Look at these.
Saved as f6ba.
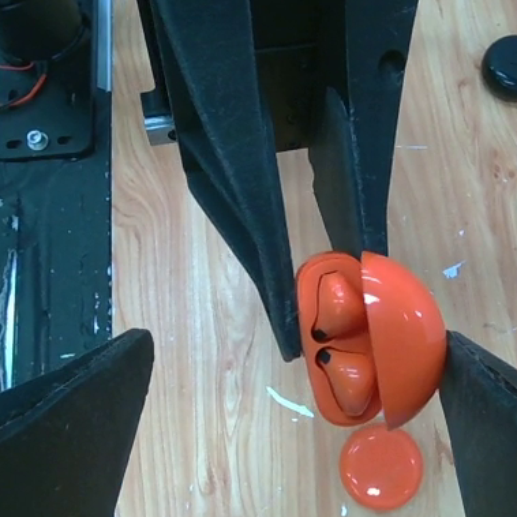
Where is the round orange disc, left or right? right
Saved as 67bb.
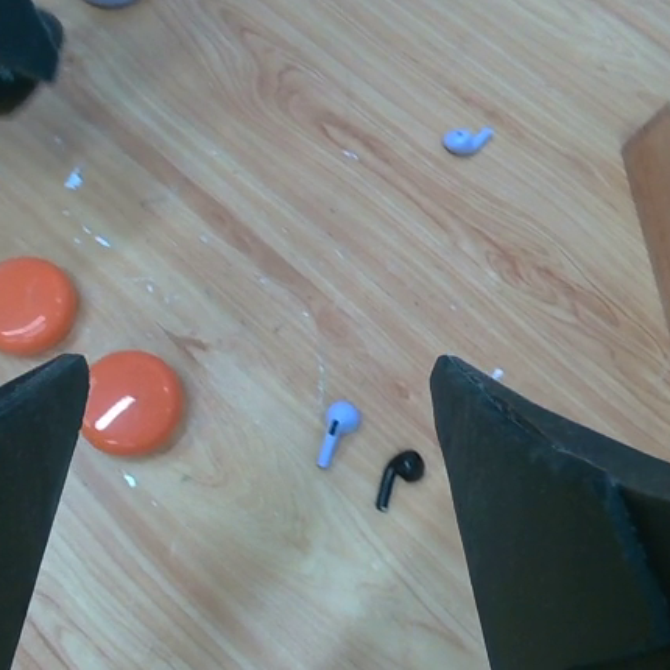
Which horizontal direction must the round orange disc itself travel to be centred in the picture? right
